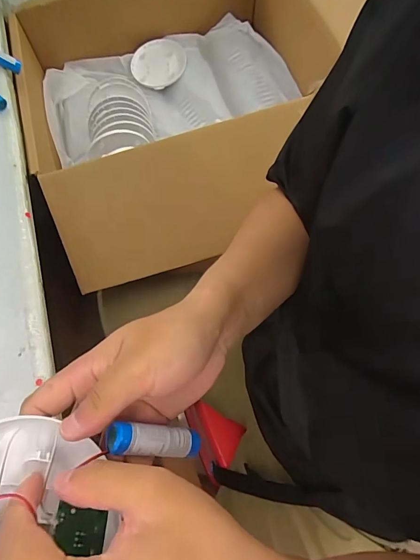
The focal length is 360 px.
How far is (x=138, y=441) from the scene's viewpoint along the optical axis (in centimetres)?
21.1

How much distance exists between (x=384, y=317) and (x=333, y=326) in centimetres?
5.7

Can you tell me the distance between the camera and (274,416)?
413 mm

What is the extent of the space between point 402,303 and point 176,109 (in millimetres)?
619

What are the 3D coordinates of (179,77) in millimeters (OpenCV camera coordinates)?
(-65, -400, 720)

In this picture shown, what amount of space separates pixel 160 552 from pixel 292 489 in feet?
1.225

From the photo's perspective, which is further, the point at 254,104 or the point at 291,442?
the point at 254,104

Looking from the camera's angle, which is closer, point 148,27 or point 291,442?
point 291,442

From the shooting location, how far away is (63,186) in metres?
0.489

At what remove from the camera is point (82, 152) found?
0.649 metres

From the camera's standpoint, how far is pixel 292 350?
375 mm

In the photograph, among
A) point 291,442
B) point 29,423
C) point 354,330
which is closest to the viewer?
point 29,423

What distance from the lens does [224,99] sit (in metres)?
0.706

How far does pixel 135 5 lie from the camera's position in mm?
698

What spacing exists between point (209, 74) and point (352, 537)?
79.5 centimetres

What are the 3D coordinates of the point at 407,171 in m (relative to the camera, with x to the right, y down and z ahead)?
(0.108, -0.060, 0.209)

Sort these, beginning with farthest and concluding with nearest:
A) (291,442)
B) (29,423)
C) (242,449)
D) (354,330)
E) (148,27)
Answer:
(148,27), (242,449), (291,442), (354,330), (29,423)

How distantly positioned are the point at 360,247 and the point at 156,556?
0.685ft

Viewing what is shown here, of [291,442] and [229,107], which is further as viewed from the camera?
[229,107]

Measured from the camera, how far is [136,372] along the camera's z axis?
19.9 centimetres

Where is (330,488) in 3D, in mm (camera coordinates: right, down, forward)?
(124, 218, 375)

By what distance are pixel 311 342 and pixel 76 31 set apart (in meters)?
0.781

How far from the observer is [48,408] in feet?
0.664
